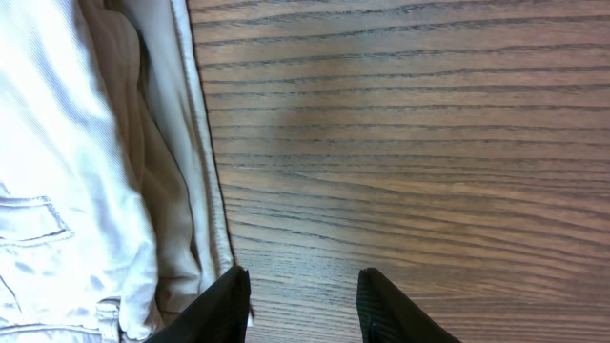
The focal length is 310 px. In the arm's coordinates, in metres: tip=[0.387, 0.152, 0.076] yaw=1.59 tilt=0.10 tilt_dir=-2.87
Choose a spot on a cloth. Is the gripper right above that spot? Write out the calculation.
Cloth: at (115, 249)
Where the gripper would land: (306, 184)
Gap right in the image ≈ -0.103 m
Gap up in the image ≈ -0.031 m
Image right, in the arm's axes = (cos(yaw), sin(yaw)) = (cos(1.59), sin(1.59)) = (-0.019, 1.000)
Image up, in the arm's axes = (-sin(yaw), cos(yaw)) = (-1.000, -0.019)
Move = gap right · image right + gap up · image up = -0.103 · (-0.019, 1.000) + (-0.031) · (-1.000, -0.019) = (0.033, -0.102) m
New position = tip + move = (0.387, 0.152) + (0.033, -0.102) = (0.420, 0.050) m
Distance to move = √(0.033² + (-0.102)²) = 0.107 m
Lined up (within 0.02 m)? 0.107 ≥ 0.02, so no
